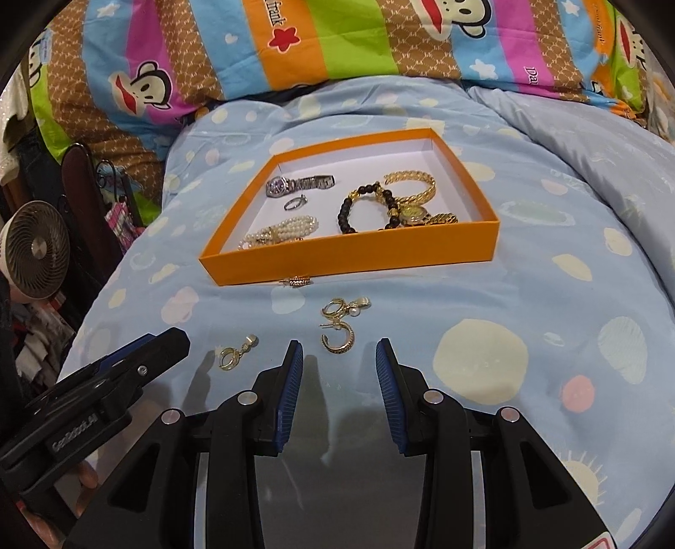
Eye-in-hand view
(1) Depth of the orange tray located at (349, 260) from the viewer?
A) 0.262 m
B) 0.062 m
C) 0.162 m
D) 0.100 m
Solution: C)
(2) how about the silver watch located at (301, 184), is it farther than 0.17 m from the camera
A) Yes
B) No
Solution: A)
(3) Estimate depth: the clasp located at (297, 281).
A) 0.107 m
B) 0.174 m
Solution: B)
